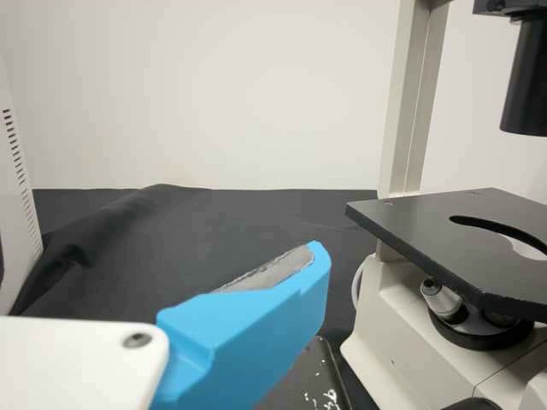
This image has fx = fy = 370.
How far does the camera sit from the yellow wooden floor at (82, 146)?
I'd need a view that shows the yellow wooden floor, and this one doesn't.
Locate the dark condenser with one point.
(526, 77)
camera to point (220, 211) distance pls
About 89.3cm.
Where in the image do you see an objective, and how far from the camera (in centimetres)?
(440, 299), 28.9cm
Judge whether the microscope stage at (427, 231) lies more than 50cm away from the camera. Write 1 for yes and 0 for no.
0
